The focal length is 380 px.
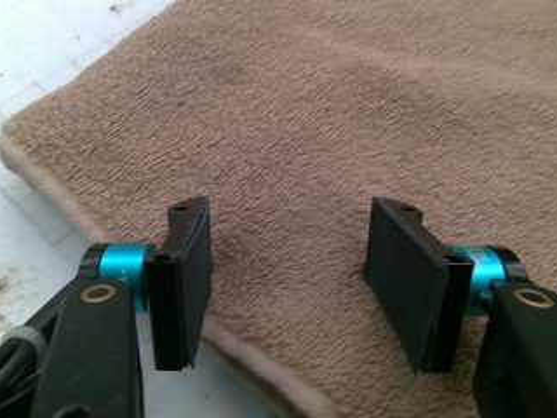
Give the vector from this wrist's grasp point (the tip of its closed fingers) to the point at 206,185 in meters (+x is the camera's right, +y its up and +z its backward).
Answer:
(-0.025, 0.015, -0.005)

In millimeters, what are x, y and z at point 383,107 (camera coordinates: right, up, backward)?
(42, 41, -154)

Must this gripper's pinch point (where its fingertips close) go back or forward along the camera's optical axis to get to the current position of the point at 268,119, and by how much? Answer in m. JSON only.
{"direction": "forward", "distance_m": 0.030}

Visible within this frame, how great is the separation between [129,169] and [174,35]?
0.075 meters

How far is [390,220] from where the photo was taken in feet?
0.299

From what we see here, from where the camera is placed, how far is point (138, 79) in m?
0.141

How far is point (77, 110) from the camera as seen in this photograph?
124 millimetres

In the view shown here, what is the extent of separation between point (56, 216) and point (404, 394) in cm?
12.0

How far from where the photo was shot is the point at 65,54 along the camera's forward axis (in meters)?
0.169

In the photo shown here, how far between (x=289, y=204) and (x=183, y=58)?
0.084 m

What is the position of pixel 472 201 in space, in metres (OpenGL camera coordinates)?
(0.062, 0.003, -0.126)

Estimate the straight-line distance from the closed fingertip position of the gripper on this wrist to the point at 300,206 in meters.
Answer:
0.009

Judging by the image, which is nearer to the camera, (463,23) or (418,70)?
(418,70)

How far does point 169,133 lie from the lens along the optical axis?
0.131 metres

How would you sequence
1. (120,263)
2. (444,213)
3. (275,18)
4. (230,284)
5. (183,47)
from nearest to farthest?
1. (120,263)
2. (230,284)
3. (444,213)
4. (183,47)
5. (275,18)

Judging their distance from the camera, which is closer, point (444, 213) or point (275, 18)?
point (444, 213)

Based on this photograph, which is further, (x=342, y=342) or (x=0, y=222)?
(x=0, y=222)

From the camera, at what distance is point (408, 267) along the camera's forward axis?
3.25 inches

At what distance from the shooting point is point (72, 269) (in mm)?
119

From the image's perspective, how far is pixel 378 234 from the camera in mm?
97

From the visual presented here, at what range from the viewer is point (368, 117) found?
0.490ft

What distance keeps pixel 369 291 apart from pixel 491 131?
0.303 feet

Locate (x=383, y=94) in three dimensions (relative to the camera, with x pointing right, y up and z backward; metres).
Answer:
(0.043, 0.047, -0.158)

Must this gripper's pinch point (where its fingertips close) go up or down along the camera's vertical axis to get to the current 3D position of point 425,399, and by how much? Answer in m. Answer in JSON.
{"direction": "down", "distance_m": 0.036}

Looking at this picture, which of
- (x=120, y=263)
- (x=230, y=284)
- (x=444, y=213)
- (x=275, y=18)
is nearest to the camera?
(x=120, y=263)

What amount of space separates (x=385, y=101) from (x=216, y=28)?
80 millimetres

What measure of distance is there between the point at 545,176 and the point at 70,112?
16.4 cm
